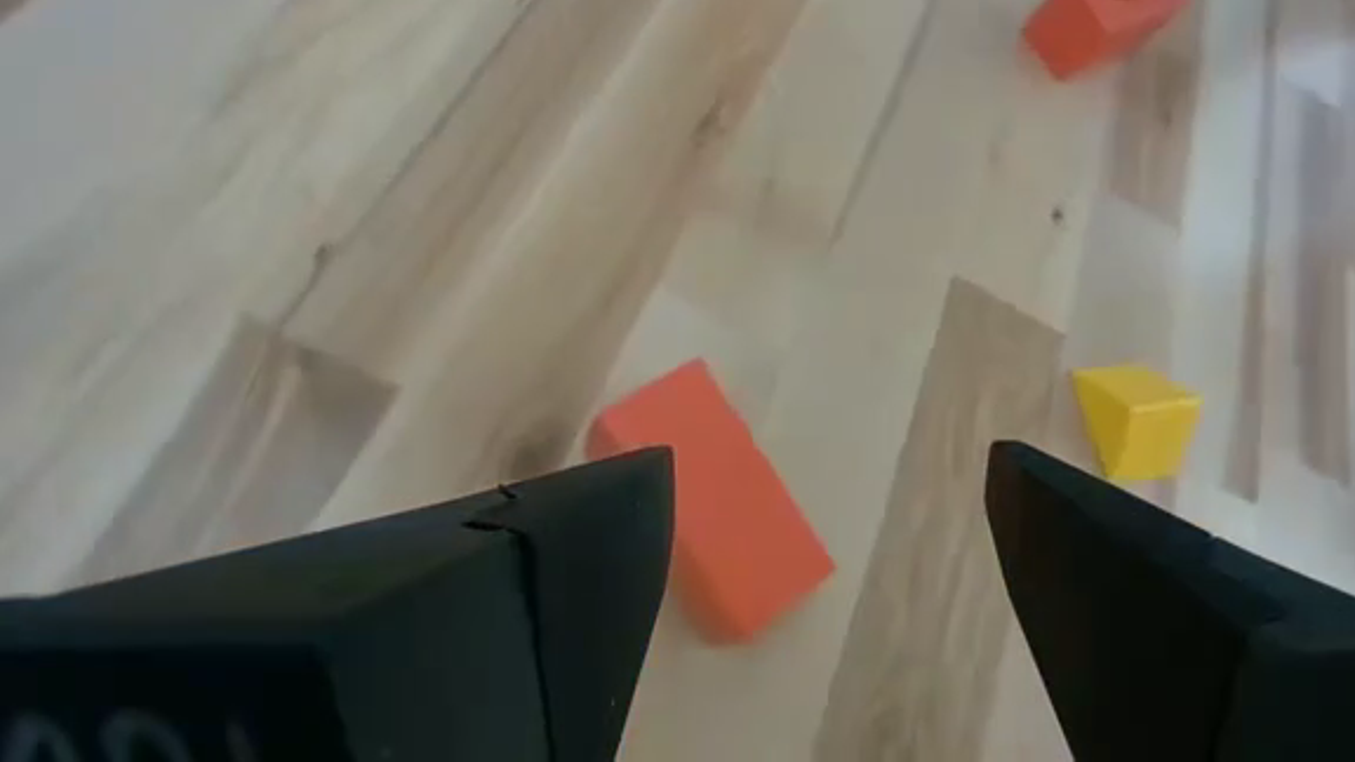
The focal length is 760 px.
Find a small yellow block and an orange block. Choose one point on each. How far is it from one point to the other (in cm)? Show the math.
Small yellow block: at (1142, 410), depth ≈ 24.5 cm
Orange block: at (749, 551), depth ≈ 17.1 cm
Gap in the image plane ≈ 12.9 cm
Depth gap = 24.5 - 17.1 = 7.4 cm
Distance = sqrt(gap in the image plane^2 + depth gap^2) = sqrt(12.9^2 + 7.4^2) = 14.9 cm
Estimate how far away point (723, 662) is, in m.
0.19
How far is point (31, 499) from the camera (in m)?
0.16
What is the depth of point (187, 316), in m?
0.18
